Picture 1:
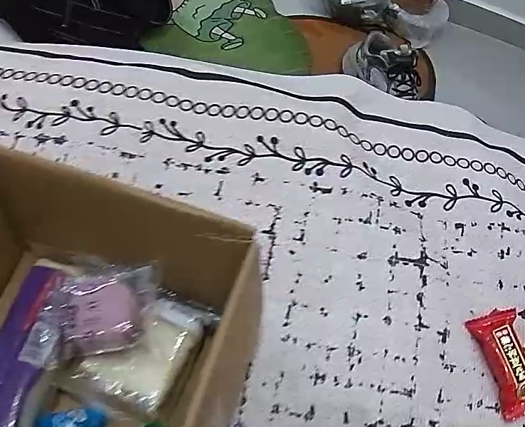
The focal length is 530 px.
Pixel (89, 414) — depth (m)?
0.251 metres
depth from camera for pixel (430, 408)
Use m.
0.291 metres
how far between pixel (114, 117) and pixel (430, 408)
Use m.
0.294 metres
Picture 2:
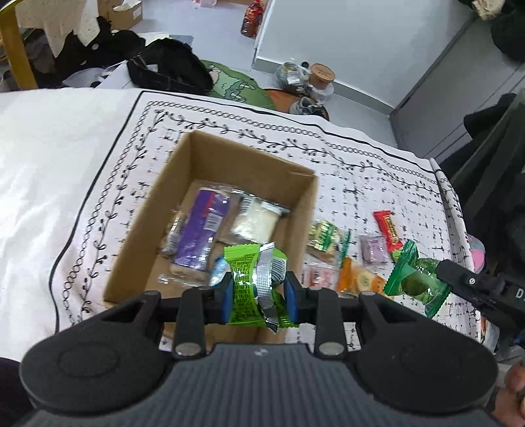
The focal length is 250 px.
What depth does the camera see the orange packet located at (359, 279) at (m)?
0.300 metres
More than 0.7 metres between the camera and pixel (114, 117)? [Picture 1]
No
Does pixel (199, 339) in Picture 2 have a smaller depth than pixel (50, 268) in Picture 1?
Yes
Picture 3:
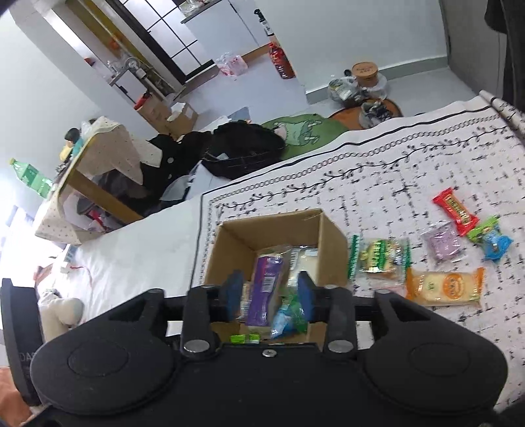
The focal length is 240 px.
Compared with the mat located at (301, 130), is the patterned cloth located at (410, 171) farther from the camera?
No
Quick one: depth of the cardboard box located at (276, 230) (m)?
0.325 metres
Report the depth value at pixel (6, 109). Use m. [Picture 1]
0.369 metres
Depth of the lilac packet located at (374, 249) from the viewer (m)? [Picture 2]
0.333 metres
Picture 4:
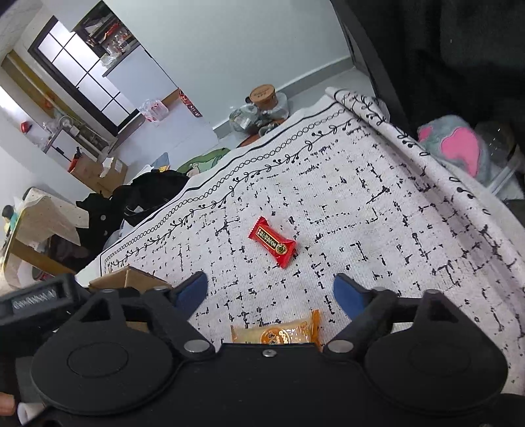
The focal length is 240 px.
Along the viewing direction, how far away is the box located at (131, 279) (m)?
0.273 metres
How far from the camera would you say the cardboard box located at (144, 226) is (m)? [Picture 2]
0.214 metres
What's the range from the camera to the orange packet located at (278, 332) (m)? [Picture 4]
0.229 metres
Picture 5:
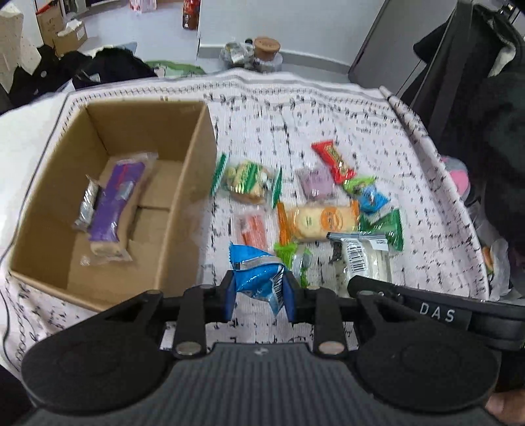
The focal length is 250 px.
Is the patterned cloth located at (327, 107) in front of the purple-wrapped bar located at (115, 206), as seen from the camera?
No
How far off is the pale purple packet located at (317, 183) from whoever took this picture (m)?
0.293 metres
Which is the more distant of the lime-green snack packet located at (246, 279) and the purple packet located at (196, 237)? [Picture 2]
The purple packet
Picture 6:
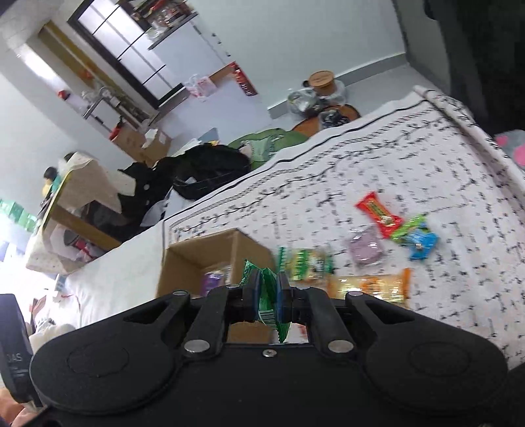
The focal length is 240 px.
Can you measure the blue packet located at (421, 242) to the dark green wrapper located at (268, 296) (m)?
0.209 metres
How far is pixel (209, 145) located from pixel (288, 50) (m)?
0.661 metres
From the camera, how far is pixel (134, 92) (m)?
2.569 metres
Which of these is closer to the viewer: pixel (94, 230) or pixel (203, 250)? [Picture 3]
Pixel (203, 250)
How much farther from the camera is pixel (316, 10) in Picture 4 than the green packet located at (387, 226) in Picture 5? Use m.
0.635 metres
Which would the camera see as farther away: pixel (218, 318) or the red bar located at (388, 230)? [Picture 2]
The red bar located at (388, 230)
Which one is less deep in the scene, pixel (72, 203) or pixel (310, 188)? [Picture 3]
Pixel (310, 188)
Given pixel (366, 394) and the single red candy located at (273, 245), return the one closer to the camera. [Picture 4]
Pixel (366, 394)
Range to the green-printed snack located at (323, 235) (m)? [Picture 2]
0.325 metres
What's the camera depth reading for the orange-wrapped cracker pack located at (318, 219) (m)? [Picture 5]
0.266 metres
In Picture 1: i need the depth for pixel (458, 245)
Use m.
0.355 metres
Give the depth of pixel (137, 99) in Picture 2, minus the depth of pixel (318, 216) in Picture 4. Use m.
0.084 metres
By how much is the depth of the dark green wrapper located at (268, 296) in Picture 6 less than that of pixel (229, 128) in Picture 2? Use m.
0.247 metres
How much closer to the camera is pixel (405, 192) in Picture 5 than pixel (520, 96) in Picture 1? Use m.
0.876 metres
